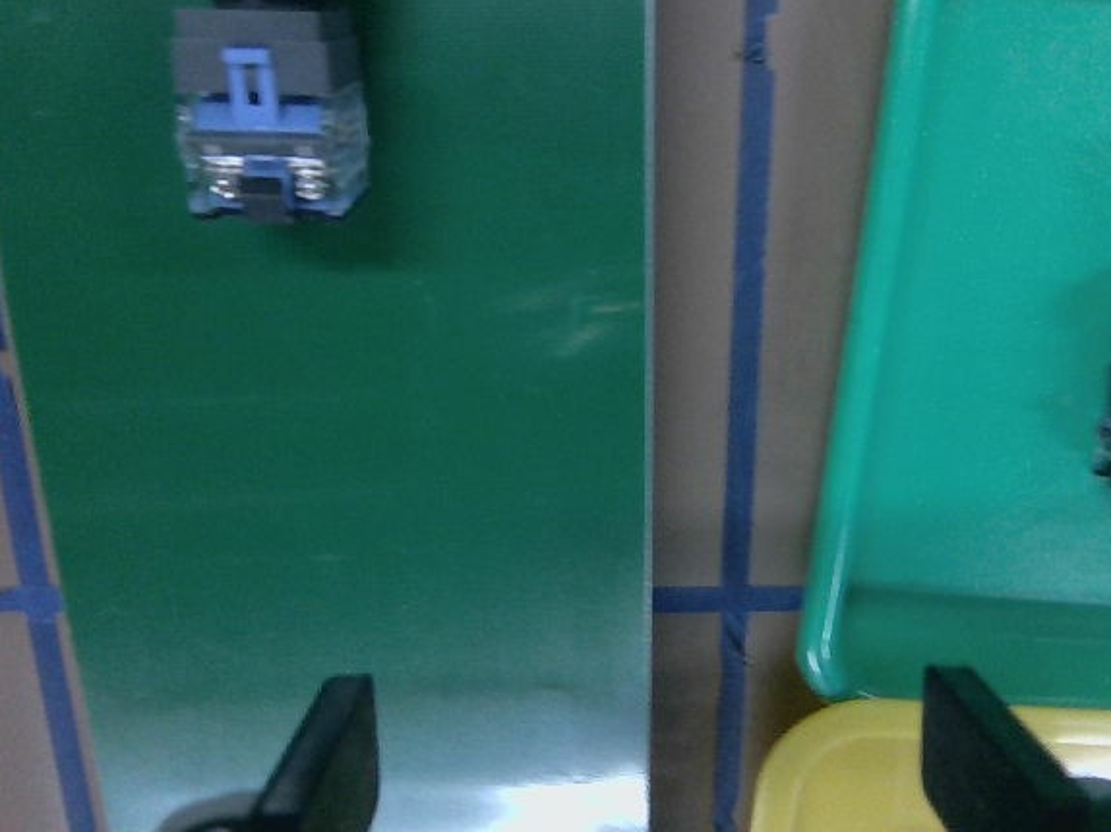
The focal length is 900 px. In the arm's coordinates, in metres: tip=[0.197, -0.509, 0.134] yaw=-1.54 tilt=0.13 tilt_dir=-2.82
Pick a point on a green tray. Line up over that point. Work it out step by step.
Green tray: pixel (1030, 192)
Where the gripper would land: (614, 535)
Error right in the picture: about 0.131 m
Error up in the picture: about 0.079 m
Picture right, in the arm's axes = (cos(yaw), sin(yaw)) = (cos(-1.54), sin(-1.54)) = (0.031, -1.000)
Picture up, in the arm's axes = (-sin(yaw), cos(yaw)) = (1.000, 0.031)
Move = error right * picture right + error up * picture up = 0.131 * (0.031, -1.000) + 0.079 * (1.000, 0.031) = (0.083, -0.129) m
Goal = tip + move = (0.197, -0.509) + (0.083, -0.129) = (0.280, -0.638) m
Distance to move = sqrt(0.083^2 + (-0.129)^2) = 0.153 m
Already lined up (within 0.02 m)? 0.153 >= 0.02, so no
